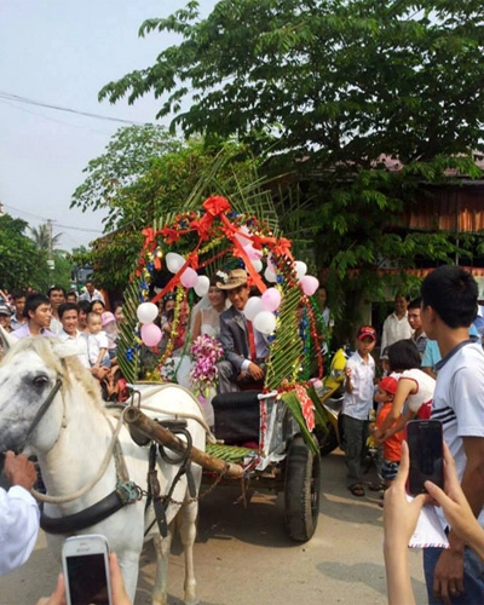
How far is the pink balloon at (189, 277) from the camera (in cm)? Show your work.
Endpoints: (188, 267), (188, 288)
Physical size ≈ 19.7 cm
Size in the image = 288 − 267 = 21 px
Focal length ≈ 610 px
Depth = focal length × physical size ÷ size in the image = 610 × 19.7 ÷ 21 = 572.2 cm
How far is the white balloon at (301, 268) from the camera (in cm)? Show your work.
Endpoints: (297, 260), (301, 278)
Physical size ≈ 16.5 cm
Size in the image = √((301 − 297)² + (278 − 260)²) = 18 px
Depth = focal length × physical size ÷ size in the image = 610 × 16.5 ÷ 18 = 559.2 cm
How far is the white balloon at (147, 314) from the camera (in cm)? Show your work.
Endpoints: (146, 302), (146, 324)
Physical size ≈ 18.0 cm
Size in the image = 324 − 302 = 22 px
Depth = focal length × physical size ÷ size in the image = 610 × 18.0 ÷ 22 = 499.1 cm
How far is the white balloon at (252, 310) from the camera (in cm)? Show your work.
Endpoints: (252, 296), (252, 321)
Physical size ≈ 20.4 cm
Size in the image = 321 − 296 = 25 px
Depth = focal length × physical size ÷ size in the image = 610 × 20.4 ÷ 25 = 497.8 cm
